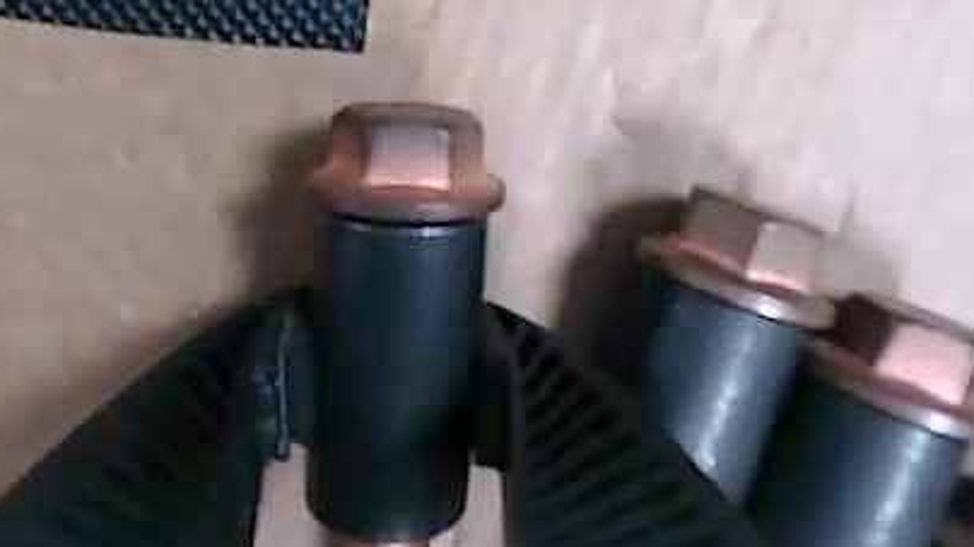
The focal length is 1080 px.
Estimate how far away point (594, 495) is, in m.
0.097
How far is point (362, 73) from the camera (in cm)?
13.0
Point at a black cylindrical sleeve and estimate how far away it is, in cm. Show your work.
Position in the image: (391, 403)
Endpoints: (388, 542), (402, 224)
Apparent size = sqrt((402 - 388)**2 + (542 - 224)**2) = 318 px
Actual size ~ 3.6 cm
Distance from the camera = focal length * actual size / apparent size = 1080 * 3.6 / 318 = 12.2 cm
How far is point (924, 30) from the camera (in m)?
0.126
